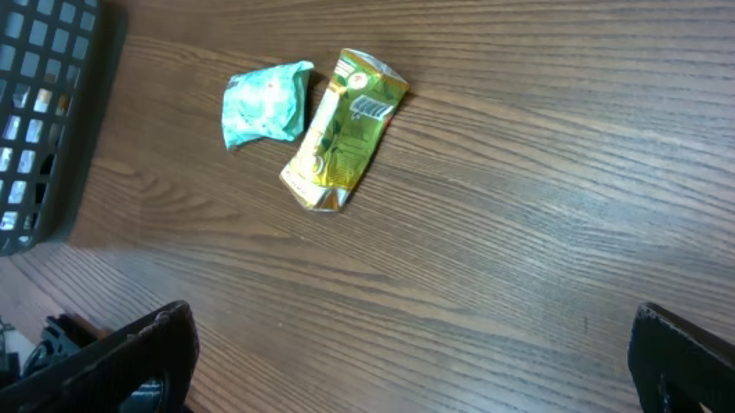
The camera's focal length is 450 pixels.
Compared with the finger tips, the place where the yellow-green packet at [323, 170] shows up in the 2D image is higher.
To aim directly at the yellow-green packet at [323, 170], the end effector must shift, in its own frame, down.
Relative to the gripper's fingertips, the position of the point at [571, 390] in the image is lower.
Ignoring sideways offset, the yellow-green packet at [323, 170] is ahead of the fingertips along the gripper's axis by 26cm.
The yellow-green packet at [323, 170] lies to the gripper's left.
